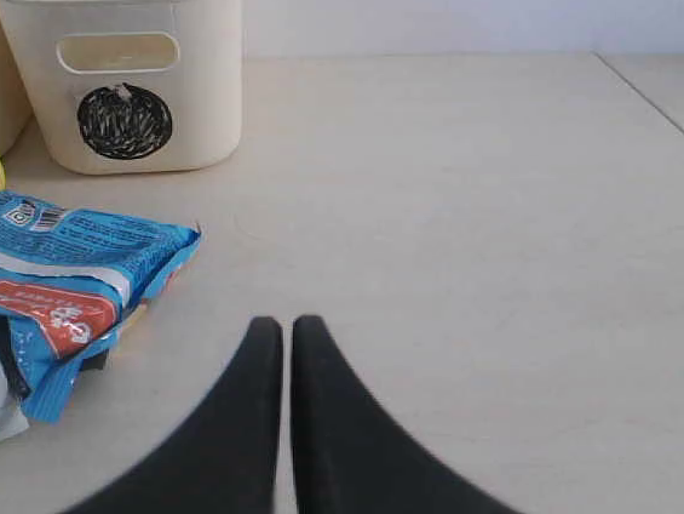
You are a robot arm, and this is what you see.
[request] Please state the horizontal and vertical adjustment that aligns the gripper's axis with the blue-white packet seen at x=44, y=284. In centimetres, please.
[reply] 12.6 to the left / 7.7 down
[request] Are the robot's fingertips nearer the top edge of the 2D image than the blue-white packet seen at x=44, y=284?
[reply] no
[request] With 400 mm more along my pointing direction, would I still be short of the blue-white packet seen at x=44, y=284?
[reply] no
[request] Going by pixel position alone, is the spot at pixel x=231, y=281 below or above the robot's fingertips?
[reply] above
